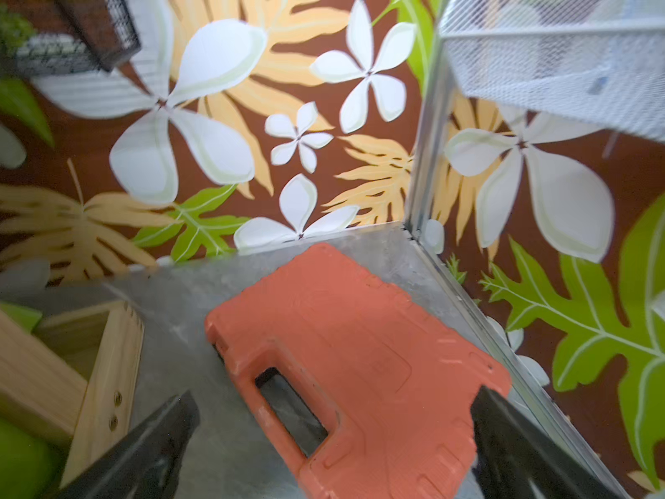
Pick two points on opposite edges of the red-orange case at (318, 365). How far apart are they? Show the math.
Real size ~ 25.9 cm
Endpoints: (231, 299), (463, 476)
Size in the image = sqrt((463 - 231)**2 + (476 - 299)**2) = 292 px
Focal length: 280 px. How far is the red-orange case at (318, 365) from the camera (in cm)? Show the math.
Distance from the camera = focal length * real size / size in the image = 280 * 25.9 / 292 = 24.8 cm
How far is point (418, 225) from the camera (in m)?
0.54
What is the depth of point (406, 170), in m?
0.50
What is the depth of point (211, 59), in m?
0.34
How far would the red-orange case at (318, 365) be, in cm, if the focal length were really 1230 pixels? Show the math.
Distance from the camera = focal length * real size / size in the image = 1230 * 25.9 / 292 = 109.1 cm
